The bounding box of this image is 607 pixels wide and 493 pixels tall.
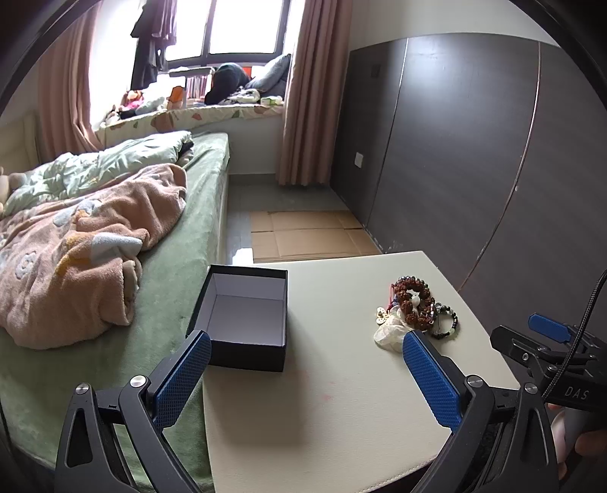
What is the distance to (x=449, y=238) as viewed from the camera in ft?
2.516

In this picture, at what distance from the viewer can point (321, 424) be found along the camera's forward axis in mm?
205

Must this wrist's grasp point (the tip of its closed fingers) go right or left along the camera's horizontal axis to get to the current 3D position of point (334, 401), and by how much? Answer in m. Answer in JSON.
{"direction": "right", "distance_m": 0.033}

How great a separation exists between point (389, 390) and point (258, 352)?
16.5 centimetres

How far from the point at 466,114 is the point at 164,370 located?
98.9cm

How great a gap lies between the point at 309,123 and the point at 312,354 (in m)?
1.566

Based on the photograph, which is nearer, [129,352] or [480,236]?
[129,352]

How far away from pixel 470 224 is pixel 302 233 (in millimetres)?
872

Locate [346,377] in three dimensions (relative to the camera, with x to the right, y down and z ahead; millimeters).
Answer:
(49, 137, 254)

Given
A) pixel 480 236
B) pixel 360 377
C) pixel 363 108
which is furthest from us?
pixel 363 108

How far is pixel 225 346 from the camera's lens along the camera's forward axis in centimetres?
21.1

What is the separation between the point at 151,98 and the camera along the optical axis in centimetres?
146.0

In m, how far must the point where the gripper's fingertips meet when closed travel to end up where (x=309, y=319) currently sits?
0.193

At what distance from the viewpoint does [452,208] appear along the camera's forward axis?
738 mm

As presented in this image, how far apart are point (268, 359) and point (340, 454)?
0.429ft

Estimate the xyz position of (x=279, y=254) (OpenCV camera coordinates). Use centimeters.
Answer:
(-12.9, -4.7, 113.8)

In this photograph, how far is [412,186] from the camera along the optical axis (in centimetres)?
94.5

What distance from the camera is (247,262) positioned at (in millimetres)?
1062

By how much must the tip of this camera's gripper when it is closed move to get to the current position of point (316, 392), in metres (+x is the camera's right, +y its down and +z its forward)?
(0.013, 0.111, 0.106)

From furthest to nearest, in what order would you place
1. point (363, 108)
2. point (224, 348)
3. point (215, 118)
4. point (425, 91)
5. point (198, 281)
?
point (215, 118) → point (363, 108) → point (425, 91) → point (198, 281) → point (224, 348)

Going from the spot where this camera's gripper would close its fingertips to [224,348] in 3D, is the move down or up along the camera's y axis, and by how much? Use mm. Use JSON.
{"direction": "down", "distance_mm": 50}

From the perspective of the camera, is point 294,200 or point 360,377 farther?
point 294,200

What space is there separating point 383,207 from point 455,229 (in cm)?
50.8

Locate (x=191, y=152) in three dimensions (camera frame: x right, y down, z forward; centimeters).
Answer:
(-48.2, -47.3, 82.7)

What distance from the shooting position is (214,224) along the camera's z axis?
1.864ft

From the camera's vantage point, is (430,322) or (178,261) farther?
(178,261)

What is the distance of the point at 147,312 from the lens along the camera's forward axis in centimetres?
28.0
